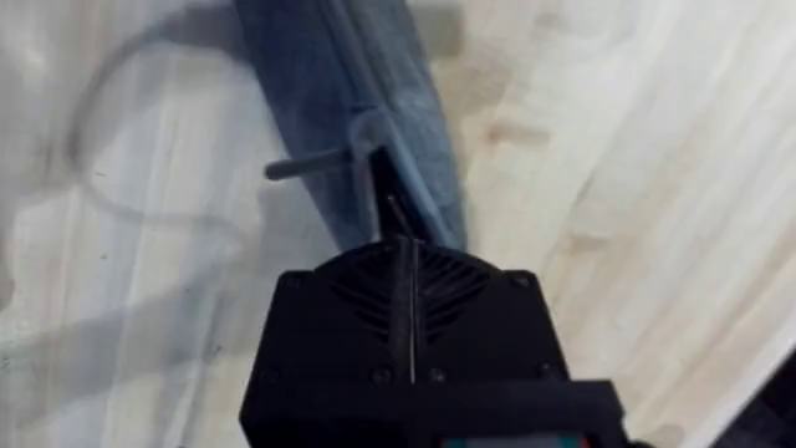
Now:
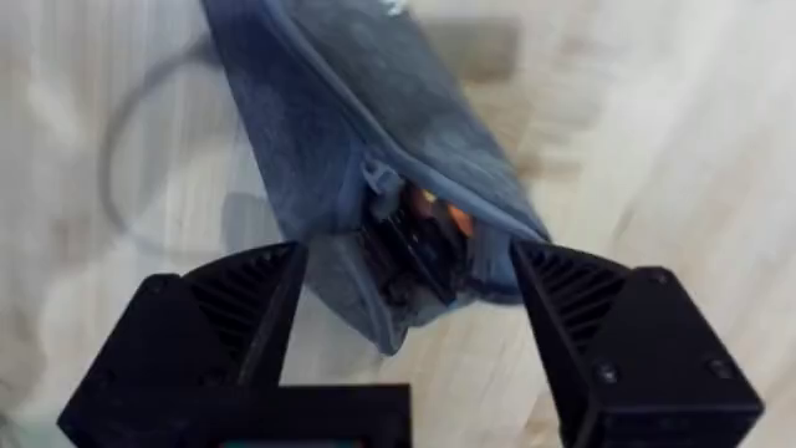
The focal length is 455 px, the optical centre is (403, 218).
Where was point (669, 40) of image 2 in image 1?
[635, 25]
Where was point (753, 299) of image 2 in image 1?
[687, 271]
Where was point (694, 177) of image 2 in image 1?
[646, 154]
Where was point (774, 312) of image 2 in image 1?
[703, 285]
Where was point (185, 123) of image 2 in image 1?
[183, 55]
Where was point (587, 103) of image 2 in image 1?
[560, 76]
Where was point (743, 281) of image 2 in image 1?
[680, 254]
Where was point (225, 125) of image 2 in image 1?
[222, 61]
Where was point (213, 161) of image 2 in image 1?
[206, 96]
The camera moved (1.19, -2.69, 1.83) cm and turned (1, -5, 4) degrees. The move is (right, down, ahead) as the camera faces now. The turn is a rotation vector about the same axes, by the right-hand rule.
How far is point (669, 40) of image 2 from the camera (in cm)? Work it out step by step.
Same point in image 1: (635, 25)
Lens distortion: small
Without the rotation = (635, 25) rotated by (-1, 5, -4) degrees = (671, 7)
Disparity in y = 7 - 40 = -33 px
Pixels from centre = 7 - 218 = -211 px
Depth = (focal length * move down - pixels from centre * move ahead) / disparity = (455 * (-2.69) - (-211) * 1.83) / (-33) = (-1223.95 - (-386.13)) / (-33) = -837.82 / (-33) = 25.4 cm
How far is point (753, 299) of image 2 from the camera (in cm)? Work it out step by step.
Same point in image 1: (687, 271)
Lens distortion: small
Without the rotation = (687, 271) rotated by (-1, 5, -4) degrees = (750, 260)
Disparity in y = 260 - 299 = -39 px
Pixels from centre = 260 - 218 = 42 px
Depth = (focal length * move down - pixels from centre * move ahead) / disparity = (455 * (-2.69) - 42 * 1.83) / (-39) = (-1223.95 - 76.86) / (-39) = -1300.81 / (-39) = 33.4 cm
